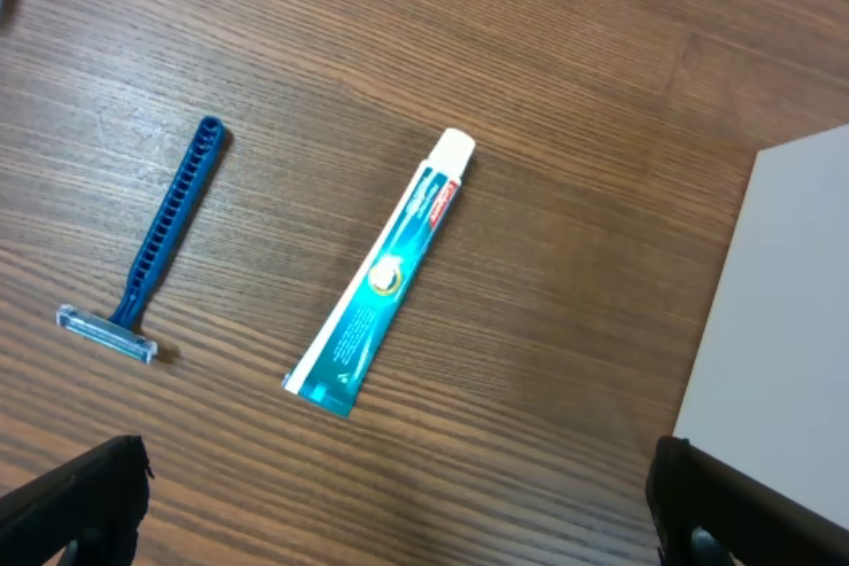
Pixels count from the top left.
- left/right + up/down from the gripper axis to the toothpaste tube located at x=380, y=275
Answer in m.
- left by 0.009 m and down by 0.032 m
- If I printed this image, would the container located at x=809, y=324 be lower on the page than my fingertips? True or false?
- false
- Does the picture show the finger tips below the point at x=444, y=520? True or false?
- false
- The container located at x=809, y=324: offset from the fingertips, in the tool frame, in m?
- right by 0.169 m, down by 0.039 m and forward by 0.113 m
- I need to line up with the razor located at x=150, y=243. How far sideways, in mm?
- left by 112 mm
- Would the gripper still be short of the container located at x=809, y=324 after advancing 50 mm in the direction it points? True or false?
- true
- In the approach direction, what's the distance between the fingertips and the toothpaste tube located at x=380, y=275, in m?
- 0.143 m
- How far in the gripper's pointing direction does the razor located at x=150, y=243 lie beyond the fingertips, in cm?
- 14.6 cm
